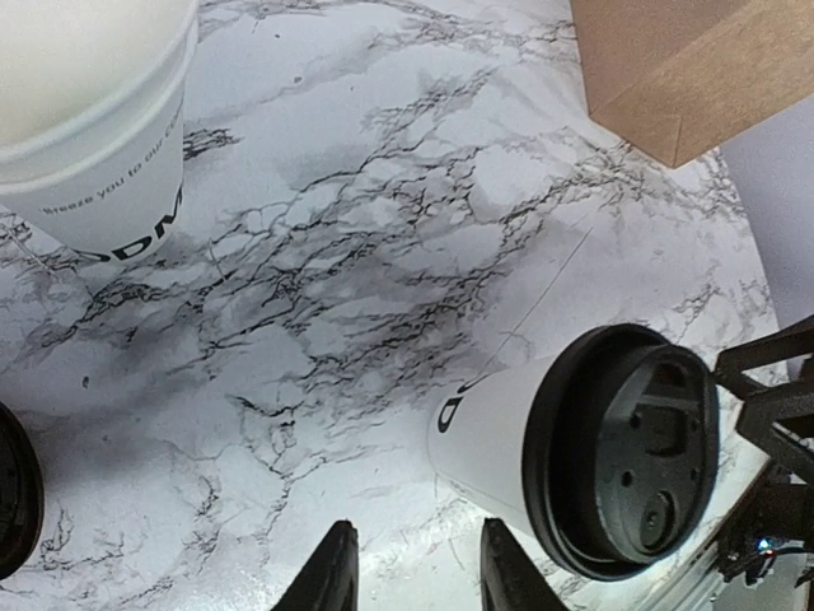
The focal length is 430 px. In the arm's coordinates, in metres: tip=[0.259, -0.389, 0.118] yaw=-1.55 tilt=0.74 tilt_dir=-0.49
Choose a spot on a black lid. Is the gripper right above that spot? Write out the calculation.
Black lid: at (620, 451)
Spot straight below the gripper: (327, 469)
Offset right in the picture ≈ 0.055 m
Offset up in the picture ≈ 0.017 m
Picture right, in the arm's axes = (cos(yaw), sin(yaw)) = (cos(-1.55), sin(-1.55)) = (0.021, -1.000)
Picture up, in the arm's axes = (-sin(yaw), cos(yaw)) = (1.000, 0.021)
Move = offset right × picture right + offset up × picture up = 0.055 × (0.021, -1.000) + 0.017 × (1.000, 0.021) = (0.018, -0.055) m
New position = tip + move = (0.259, -0.389) + (0.018, -0.055) = (0.277, -0.444) m
Distance to move = √(0.018² + (-0.055)²) = 0.058 m
Lined up (within 0.02 m)? 0.058 ≥ 0.02, so no
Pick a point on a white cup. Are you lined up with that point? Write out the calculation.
White cup: at (97, 181)
Spot straight below the gripper: (327, 469)
Offset right in the picture ≈ -0.085 m
Offset up in the picture ≈ 0.088 m
Picture right, in the arm's axes = (cos(yaw), sin(yaw)) = (cos(-1.55), sin(-1.55)) = (0.021, -1.000)
Picture up, in the arm's axes = (-sin(yaw), cos(yaw)) = (1.000, 0.021)
Move = offset right × picture right + offset up × picture up = -0.085 × (0.021, -1.000) + 0.088 × (1.000, 0.021) = (0.086, 0.087) m
New position = tip + move = (0.259, -0.389) + (0.086, 0.087) = (0.345, -0.302) m
Distance to move = √(0.086² + 0.087²) = 0.122 m
Lined up (within 0.02 m)? 0.122 ≥ 0.02, so no
